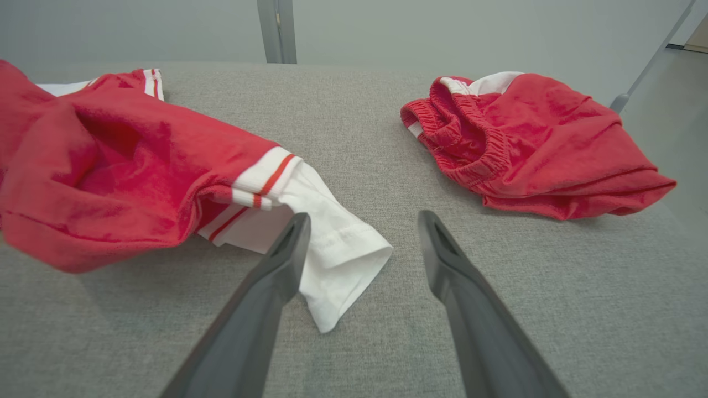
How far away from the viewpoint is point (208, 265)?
0.162 meters

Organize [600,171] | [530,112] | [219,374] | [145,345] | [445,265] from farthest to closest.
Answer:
[530,112]
[600,171]
[145,345]
[445,265]
[219,374]

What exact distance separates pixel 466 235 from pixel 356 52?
2.024 ft

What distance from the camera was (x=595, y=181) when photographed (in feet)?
0.619

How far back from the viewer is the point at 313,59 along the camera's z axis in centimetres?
67.3

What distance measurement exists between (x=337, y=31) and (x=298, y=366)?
68.9cm

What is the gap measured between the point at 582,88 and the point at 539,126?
76.6 centimetres

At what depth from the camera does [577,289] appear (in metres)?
0.175

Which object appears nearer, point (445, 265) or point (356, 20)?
point (445, 265)

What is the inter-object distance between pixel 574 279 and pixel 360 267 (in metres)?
0.146

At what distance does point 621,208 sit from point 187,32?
81.3cm

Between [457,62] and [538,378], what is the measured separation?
2.576 feet

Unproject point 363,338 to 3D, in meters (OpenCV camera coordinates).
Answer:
(0.005, 0.076, 0.147)

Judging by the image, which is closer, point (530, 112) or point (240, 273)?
point (240, 273)

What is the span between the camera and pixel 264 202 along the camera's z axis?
0.427 ft

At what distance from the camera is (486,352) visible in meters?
0.060

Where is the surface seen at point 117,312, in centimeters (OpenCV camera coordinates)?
(-12.9, 6.2, 14.3)

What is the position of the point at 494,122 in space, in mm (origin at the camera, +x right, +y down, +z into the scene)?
(121, -66, 234)

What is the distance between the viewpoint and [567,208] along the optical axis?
0.667 ft

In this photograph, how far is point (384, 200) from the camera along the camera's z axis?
207 mm

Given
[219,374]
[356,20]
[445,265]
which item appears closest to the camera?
[219,374]

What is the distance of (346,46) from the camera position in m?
0.656
